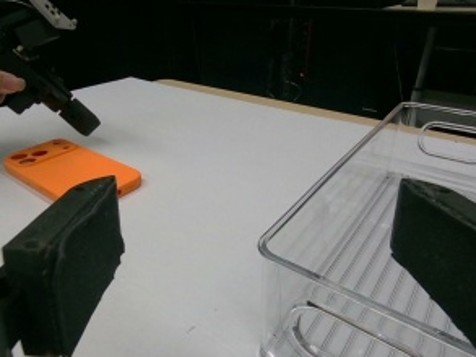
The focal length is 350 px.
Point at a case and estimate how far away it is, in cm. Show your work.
Position in the image: (72, 166)
Edge pixels: (7, 171), (126, 165)
Span in pixels = sqrt((126 - 7)**2 + (171 - 165)**2) = 119 px
Actual span ~ 12.0 cm
Distance from the camera = focal length * actual span / span in pixels = 350 * 12.0 / 119 = 35.3 cm
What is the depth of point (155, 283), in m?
0.23
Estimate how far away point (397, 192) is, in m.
0.32
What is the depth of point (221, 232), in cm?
27.7
